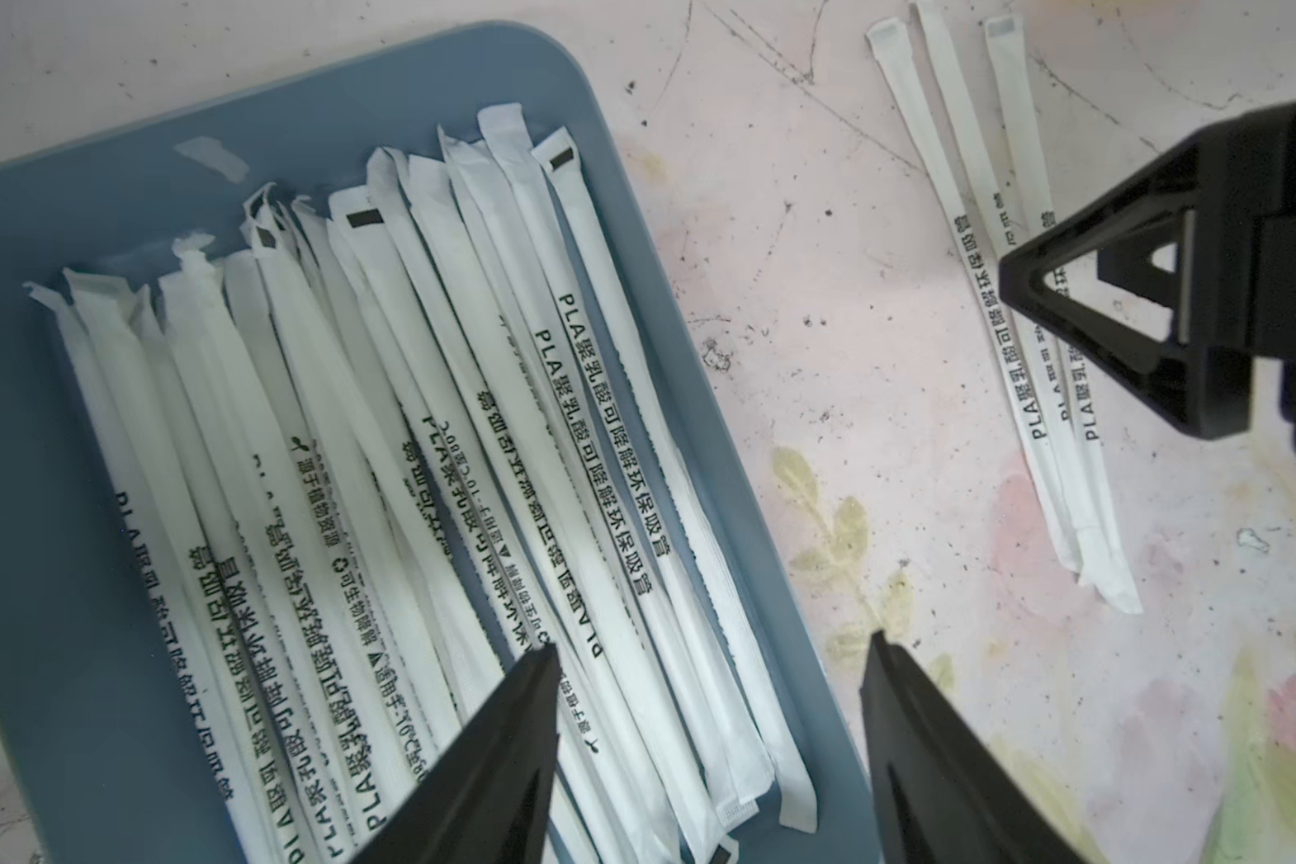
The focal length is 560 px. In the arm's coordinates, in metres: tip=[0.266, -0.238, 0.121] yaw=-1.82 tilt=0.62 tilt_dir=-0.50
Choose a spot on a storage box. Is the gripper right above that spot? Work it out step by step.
Storage box: at (61, 185)
Going straight down, the gripper lands at: (667, 566)
Gap right in the picture ≈ -0.164 m
Gap up in the picture ≈ 0.103 m
Picture right, in the arm's axes = (cos(yaw), sin(yaw)) = (cos(-1.82), sin(-1.82)) = (-0.247, -0.969)
Picture up, in the arm's axes = (-sin(yaw), cos(yaw)) = (0.969, -0.247)
Move = gap right * picture right + gap up * picture up = -0.164 * (-0.247, -0.969) + 0.103 * (0.969, -0.247) = (0.140, 0.133) m
Goal = tip + move = (0.266, -0.238) + (0.140, 0.133) = (0.406, -0.105) m
Distance to move = sqrt(0.140^2 + 0.133^2) = 0.193 m
Lined up (within 0.02 m)? 0.193 >= 0.02, so no
